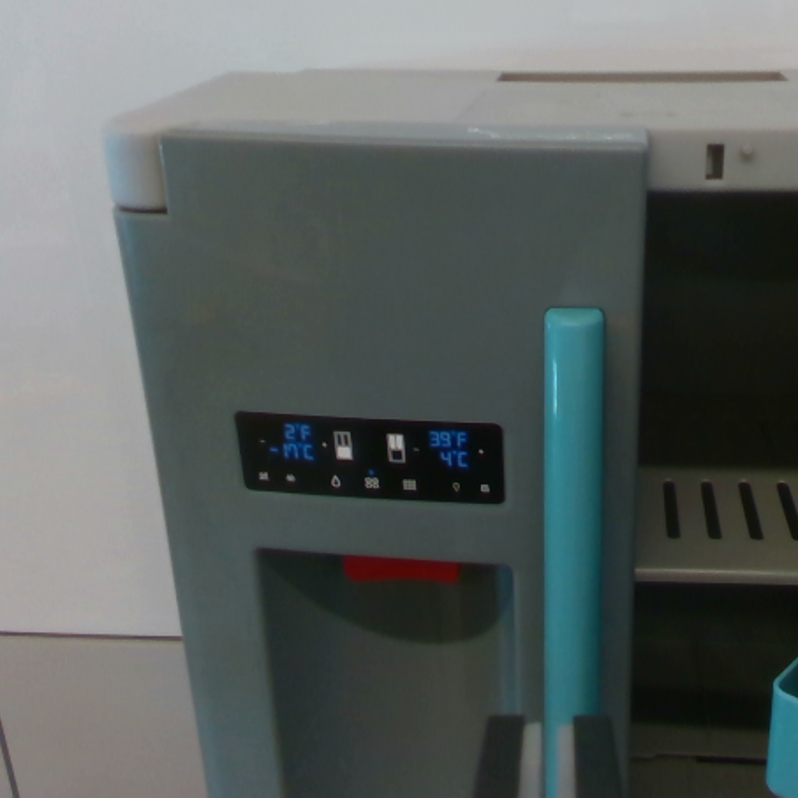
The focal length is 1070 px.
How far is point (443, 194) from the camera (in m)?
0.297
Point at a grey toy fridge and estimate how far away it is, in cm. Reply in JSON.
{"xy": [381, 270], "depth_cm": 30.6}
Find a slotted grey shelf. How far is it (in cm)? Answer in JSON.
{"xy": [760, 525], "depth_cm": 42.6}
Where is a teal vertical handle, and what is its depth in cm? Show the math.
Position in the image: (573, 481)
Edge pixels: (545, 540), (601, 540)
Size in pixels = 601 - 545 = 56 px
Actual size ≈ 1.7 cm
Depth = focal length * actual size / size in pixels = 1070 * 1.7 / 56 = 32.5 cm
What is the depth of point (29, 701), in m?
0.631
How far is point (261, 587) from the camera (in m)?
0.353
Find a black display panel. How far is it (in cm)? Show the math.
Position in the image: (370, 458)
Edge pixels: (240, 452), (502, 464)
Size in pixels = sqrt((502 - 240)^2 + (464 - 452)^2) = 262 px
Actual size ≈ 8.1 cm
Depth = focal length * actual size / size in pixels = 1070 * 8.1 / 262 = 33.1 cm
